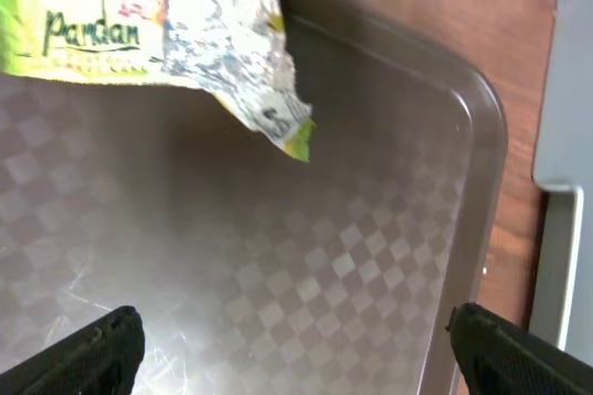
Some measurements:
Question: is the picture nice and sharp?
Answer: not really, it's a bit soft and blurry.

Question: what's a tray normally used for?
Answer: holding or carrying things

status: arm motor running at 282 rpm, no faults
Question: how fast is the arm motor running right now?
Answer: 282 rpm

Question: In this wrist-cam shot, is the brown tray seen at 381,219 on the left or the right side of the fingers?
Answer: right

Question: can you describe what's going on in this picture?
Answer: a dark brownish tray with a checkered pattern sits on a reddish-brown wooden surface. a crumpled green and silver wrapper with 'pandan' printed on it lies near the top left, and part of a grey object shows on the right. two black gripper fingertips poke in at the bottom corners.

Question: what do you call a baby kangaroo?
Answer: a joey

